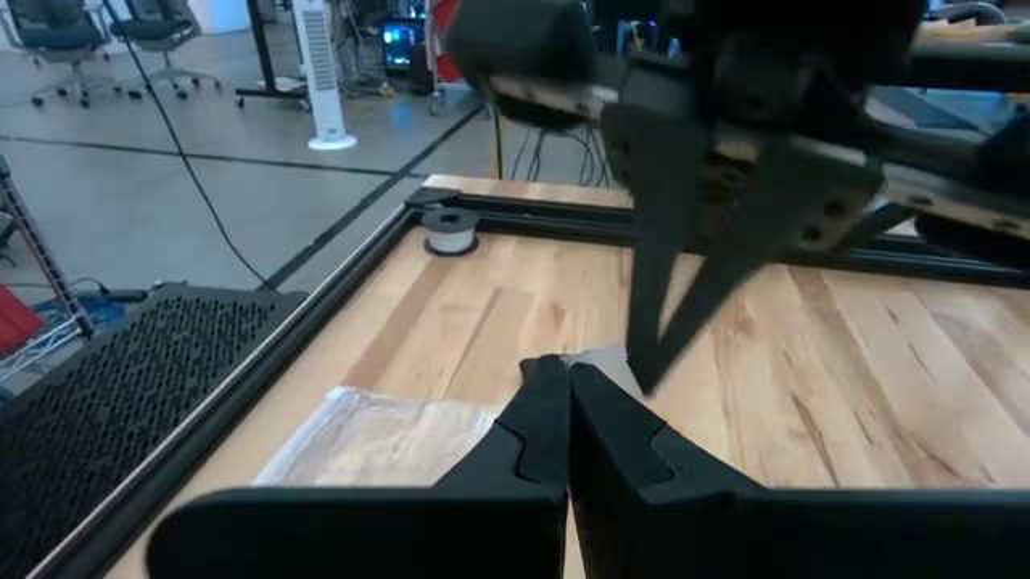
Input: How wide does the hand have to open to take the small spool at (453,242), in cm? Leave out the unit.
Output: 5.3
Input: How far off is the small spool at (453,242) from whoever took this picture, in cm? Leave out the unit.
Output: 61.6
